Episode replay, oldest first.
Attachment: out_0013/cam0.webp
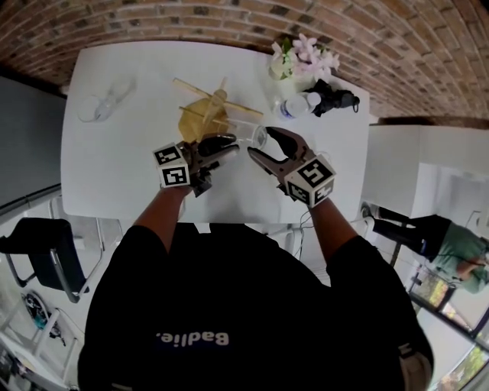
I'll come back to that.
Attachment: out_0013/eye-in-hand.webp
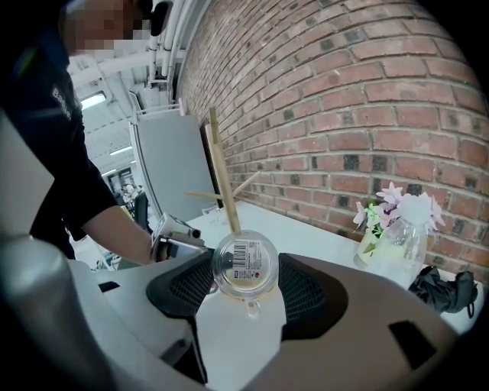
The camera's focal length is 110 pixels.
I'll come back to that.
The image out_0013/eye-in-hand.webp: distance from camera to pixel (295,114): 320 millimeters
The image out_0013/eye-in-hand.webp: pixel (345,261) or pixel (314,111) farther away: Pixel (314,111)
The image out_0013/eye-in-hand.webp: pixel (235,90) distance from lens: 481 millimeters
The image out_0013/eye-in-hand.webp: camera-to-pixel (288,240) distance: 362 millimeters
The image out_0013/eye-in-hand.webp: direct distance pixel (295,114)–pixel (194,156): 837 millimeters
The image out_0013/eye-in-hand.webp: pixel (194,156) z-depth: 903 millimeters
